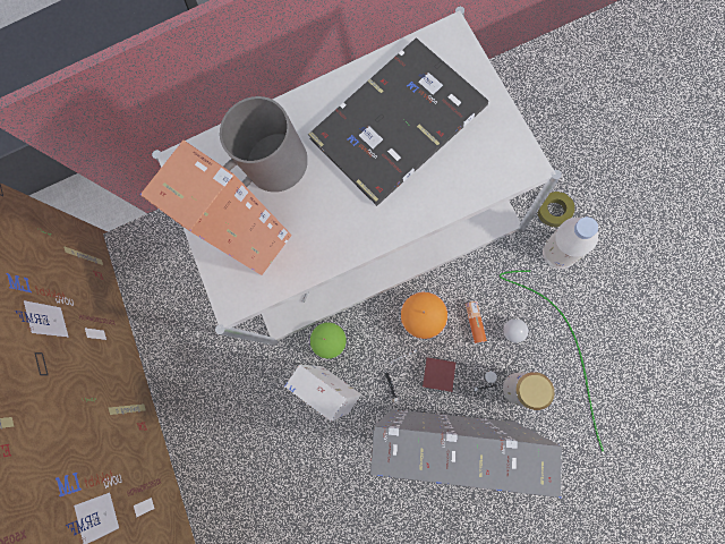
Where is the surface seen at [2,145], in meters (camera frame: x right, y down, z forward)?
(-1.102, -0.387, 1.520)

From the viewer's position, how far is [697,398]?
2.609 ft

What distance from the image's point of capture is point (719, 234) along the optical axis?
84.2 centimetres

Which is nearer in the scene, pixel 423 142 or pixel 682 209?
pixel 423 142

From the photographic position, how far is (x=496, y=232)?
0.87m

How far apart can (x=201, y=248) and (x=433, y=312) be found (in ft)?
1.22

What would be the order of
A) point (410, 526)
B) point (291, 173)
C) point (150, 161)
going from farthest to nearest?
point (150, 161) > point (410, 526) > point (291, 173)

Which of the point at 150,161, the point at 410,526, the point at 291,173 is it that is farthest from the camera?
the point at 150,161

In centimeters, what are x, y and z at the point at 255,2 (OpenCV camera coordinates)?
(-17.7, -44.5, 82.0)

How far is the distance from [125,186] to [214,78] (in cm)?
37.7

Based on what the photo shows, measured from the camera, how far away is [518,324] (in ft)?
2.68

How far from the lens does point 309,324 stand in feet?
2.91

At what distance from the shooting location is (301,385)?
71.0cm

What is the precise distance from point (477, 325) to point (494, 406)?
0.448ft

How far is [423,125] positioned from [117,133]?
644 millimetres

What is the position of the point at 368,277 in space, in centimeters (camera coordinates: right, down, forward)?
(1.1, 0.9, 88.6)

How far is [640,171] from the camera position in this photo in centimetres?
88.1

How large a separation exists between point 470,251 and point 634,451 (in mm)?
414

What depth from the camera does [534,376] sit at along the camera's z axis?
2.316 ft

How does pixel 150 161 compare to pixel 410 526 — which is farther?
pixel 150 161

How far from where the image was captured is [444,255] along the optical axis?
877 mm

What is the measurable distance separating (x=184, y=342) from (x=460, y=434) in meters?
0.58

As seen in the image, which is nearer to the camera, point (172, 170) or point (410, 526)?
point (172, 170)
